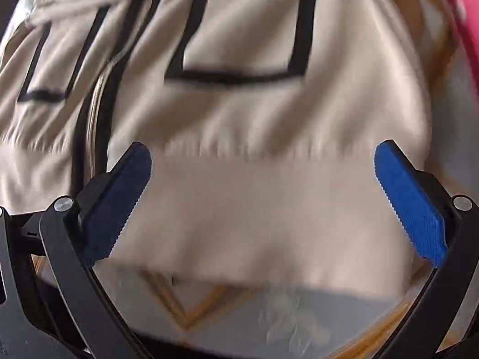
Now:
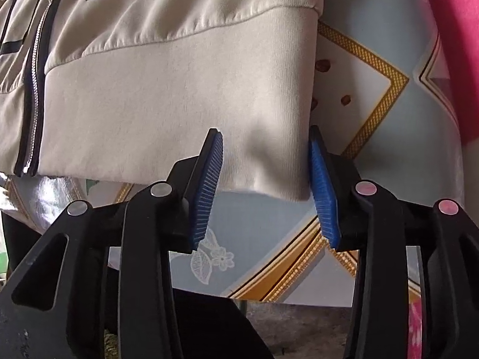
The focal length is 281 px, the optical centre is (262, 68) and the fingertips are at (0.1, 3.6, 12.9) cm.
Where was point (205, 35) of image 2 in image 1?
[320, 165]
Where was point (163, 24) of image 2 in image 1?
[273, 143]
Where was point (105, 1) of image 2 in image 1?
[191, 91]
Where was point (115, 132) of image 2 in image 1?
[216, 236]
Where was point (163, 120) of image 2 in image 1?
[269, 236]
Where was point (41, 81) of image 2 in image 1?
[101, 162]
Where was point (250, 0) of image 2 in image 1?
[369, 139]
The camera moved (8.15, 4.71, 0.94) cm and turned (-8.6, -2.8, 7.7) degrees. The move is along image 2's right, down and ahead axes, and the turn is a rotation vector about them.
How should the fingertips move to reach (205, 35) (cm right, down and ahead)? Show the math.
Match in image 1: (320, 165)
Lens distortion: small
With the camera's turn undone = (320, 165) rotated by (8.6, 2.8, -7.7) degrees = (341, 112)
Disparity in x = 341 - 205 = 136 px
Pixels from centre = 341 - 262 = 79 px
Depth = (focal length * move right - pixels from centre * move ahead) / disparity = (281 * 8.15 - 79 * 0.94) / 136 = (2290.15 - 74.26) / 136 = 2215.89 / 136 = 16.3 cm
Right of the camera = (x - centre x) * depth / focal length = (205 - 262) * 16.3 / 281 = -3.3 cm
Down from the camera = (y - centre y) * depth / focal length = (35 - 68) * 16.3 / 281 = -1.9 cm
From the fingertips = (right, down, depth) - fingertips = (-3.3, -1.9, 16.3) - (0.1, 3.6, 12.9) = (-3.4, -5.5, 3.4) cm
Between the fingers? no
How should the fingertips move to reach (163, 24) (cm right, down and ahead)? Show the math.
Match in image 1: (273, 143)
Lens distortion: small
With the camera's turn undone = (273, 143) rotated by (8.6, 2.8, -7.7) degrees = (293, 97)
Disparity in x = 293 - 163 = 130 px
Pixels from centre = 293 - 262 = 31 px
Depth = (focal length * move right - pixels from centre * move ahead) / disparity = (281 * 8.15 - 31 * 0.94) / 130 = (2290.15 - 29.14) / 130 = 2261.01 / 130 = 17.4 cm
Right of the camera: about -6.4 cm
Down from the camera: about -2.9 cm
From the fingertips = (right, down, depth) - fingertips = (-6.4, -2.9, 17.4) - (0.1, 3.6, 12.9) = (-6.5, -6.5, 4.5) cm
Between the fingers? no
